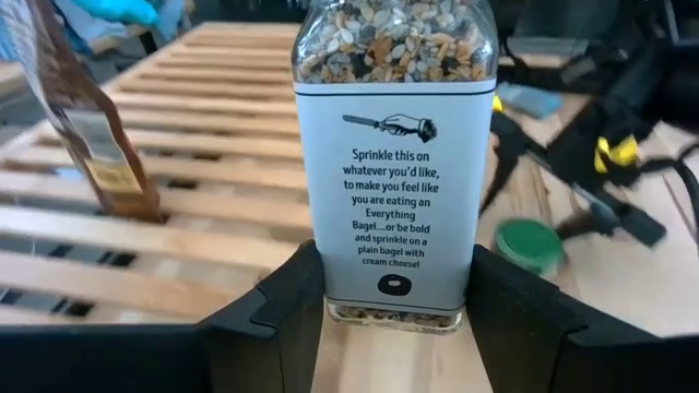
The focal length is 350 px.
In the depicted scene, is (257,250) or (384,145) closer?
(384,145)

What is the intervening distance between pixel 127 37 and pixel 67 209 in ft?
3.688

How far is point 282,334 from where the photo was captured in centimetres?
6.3

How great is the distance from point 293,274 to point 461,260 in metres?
0.041

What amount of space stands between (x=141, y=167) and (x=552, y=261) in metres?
0.265

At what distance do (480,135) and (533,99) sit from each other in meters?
0.642

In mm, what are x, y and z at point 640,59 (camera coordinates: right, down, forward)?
(229, -114, 277)

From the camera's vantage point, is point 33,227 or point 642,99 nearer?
point 33,227

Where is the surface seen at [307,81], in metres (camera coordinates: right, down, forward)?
(-0.009, -0.025, 0.072)

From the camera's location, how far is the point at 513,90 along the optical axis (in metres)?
0.649

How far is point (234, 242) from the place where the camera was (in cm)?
17.2

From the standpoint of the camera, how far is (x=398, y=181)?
0.079m

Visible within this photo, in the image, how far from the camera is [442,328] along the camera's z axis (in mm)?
101

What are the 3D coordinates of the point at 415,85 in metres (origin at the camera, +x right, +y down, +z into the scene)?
(0.012, -0.023, 0.069)

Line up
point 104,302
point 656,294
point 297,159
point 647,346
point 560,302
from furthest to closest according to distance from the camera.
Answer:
point 656,294 > point 297,159 > point 104,302 > point 560,302 > point 647,346

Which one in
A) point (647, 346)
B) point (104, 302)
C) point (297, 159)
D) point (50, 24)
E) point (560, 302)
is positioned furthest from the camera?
point (297, 159)

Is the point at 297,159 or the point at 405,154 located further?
the point at 297,159

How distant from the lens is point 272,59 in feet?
1.216

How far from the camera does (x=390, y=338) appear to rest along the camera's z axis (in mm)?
313

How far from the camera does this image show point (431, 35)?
2.58 inches

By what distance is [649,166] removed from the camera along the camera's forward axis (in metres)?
0.286

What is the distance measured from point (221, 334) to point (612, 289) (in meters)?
0.411

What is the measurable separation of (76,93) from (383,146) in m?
0.129
